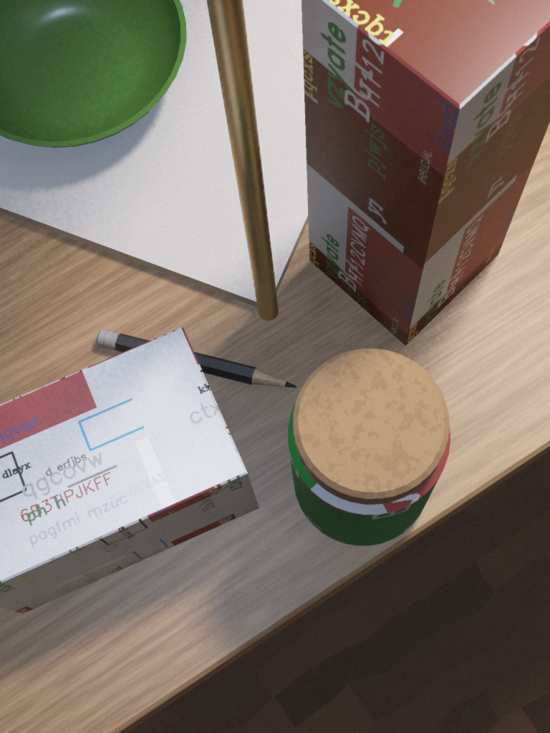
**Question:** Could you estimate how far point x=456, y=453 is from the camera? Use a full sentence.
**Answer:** The scene depth at point x=456, y=453 is 47.2cm.

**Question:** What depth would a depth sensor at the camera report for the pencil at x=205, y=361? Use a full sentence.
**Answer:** Along the camera's viewing axis, the pencil at x=205, y=361 is 48.4cm out.

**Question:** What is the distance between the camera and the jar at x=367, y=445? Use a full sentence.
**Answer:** The jar at x=367, y=445 lies at roughly 36.8cm from the camera.

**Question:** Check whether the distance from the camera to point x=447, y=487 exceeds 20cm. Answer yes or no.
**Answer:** Yes.

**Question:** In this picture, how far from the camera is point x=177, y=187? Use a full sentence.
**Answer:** The estimated depth of point x=177, y=187 from the camera is 51.6cm.

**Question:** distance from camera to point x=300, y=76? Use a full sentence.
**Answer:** Seen from the camera, point x=300, y=76 lies at a depth of 53.4cm.

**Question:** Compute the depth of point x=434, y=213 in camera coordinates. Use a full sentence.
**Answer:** The depth of point x=434, y=213 is 35.9cm.

